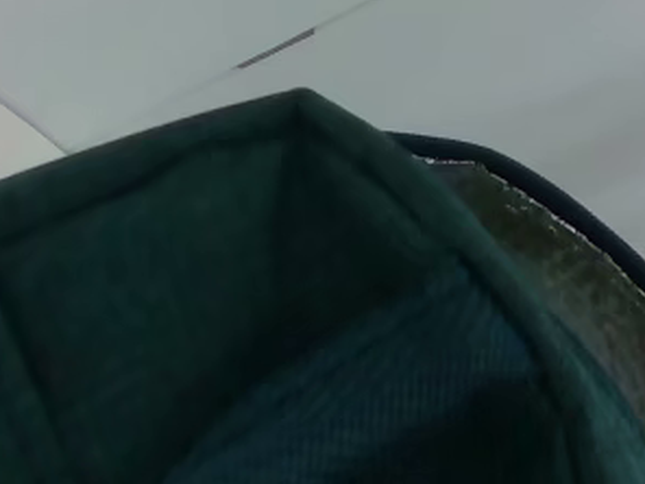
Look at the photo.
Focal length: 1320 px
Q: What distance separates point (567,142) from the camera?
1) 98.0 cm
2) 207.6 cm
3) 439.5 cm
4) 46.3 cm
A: 1) 98.0 cm
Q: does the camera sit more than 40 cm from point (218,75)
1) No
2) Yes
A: 2) Yes
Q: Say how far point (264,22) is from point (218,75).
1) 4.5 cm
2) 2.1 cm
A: 1) 4.5 cm
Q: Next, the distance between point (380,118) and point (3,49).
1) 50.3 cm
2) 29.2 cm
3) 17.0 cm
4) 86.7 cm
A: 2) 29.2 cm
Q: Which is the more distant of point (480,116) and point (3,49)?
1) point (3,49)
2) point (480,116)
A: 2) point (480,116)
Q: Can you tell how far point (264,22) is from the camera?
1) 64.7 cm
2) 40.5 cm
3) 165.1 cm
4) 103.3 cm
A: 1) 64.7 cm
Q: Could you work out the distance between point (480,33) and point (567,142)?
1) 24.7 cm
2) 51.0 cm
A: 1) 24.7 cm
